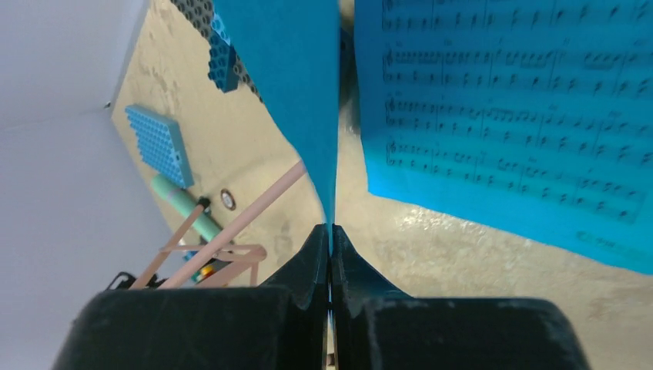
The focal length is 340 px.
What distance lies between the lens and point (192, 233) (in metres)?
0.752

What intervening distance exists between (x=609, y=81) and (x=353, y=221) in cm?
24.9

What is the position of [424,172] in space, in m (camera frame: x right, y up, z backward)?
(0.075, 0.014, -0.273)

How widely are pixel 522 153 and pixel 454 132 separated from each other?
47 mm

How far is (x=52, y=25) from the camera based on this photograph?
1.564 ft

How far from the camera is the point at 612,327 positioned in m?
0.229

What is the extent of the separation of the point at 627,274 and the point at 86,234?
1.020 m

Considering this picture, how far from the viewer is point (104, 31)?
531 millimetres

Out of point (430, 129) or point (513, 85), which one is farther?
point (430, 129)

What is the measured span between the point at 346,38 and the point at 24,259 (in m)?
0.909

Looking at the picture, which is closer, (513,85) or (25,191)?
(513,85)

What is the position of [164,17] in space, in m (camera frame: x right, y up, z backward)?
(-0.237, 0.242, -0.465)

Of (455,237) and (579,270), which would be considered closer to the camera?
(579,270)

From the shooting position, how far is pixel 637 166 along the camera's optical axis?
18.3cm

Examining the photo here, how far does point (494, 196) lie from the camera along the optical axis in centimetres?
24.4

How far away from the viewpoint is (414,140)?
0.264 metres

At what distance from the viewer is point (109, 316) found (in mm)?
36

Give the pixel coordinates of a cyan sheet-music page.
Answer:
[300, 93]
